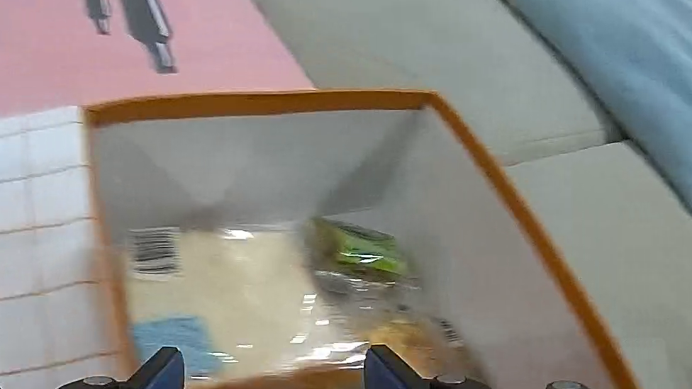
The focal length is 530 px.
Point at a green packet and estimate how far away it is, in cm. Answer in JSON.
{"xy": [374, 252], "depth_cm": 31.4}
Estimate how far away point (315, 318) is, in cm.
26.4
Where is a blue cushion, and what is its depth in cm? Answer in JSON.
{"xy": [681, 51], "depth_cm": 51.7}
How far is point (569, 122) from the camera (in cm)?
55.6
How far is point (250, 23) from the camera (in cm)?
53.7
